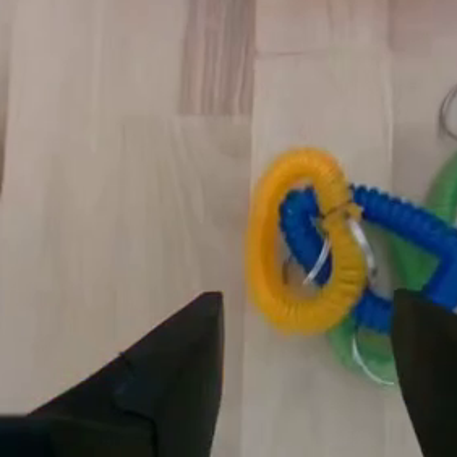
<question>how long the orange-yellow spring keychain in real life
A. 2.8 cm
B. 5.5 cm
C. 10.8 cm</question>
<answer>B</answer>
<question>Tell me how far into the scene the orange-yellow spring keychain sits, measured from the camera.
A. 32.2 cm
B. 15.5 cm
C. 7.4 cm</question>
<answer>B</answer>
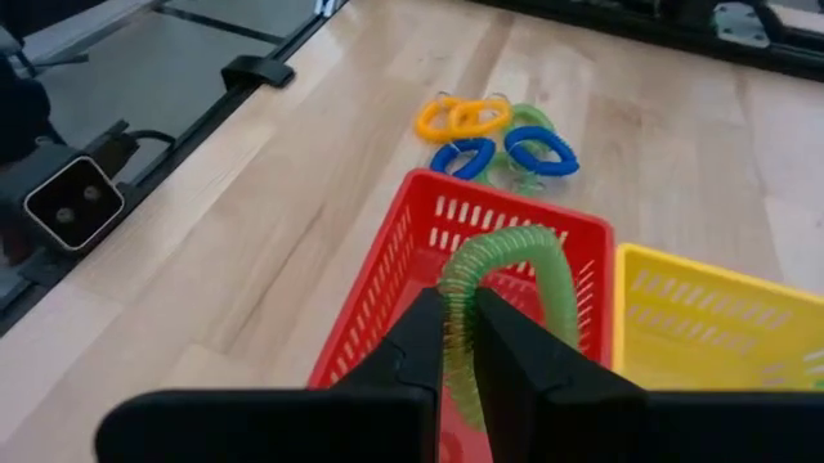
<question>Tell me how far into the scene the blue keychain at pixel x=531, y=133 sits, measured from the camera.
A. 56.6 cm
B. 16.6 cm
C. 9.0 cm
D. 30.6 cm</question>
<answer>D</answer>
